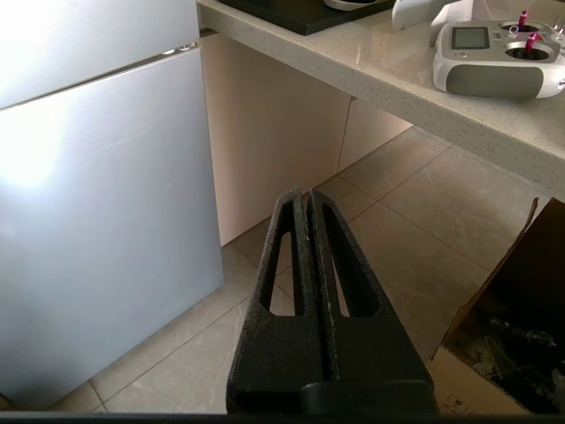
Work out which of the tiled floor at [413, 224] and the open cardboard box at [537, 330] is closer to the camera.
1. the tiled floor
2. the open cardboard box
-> 2
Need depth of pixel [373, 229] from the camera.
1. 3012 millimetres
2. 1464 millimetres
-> 2
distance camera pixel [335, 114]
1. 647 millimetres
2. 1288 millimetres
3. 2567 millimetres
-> 2
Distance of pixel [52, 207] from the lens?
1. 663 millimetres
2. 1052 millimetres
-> 1
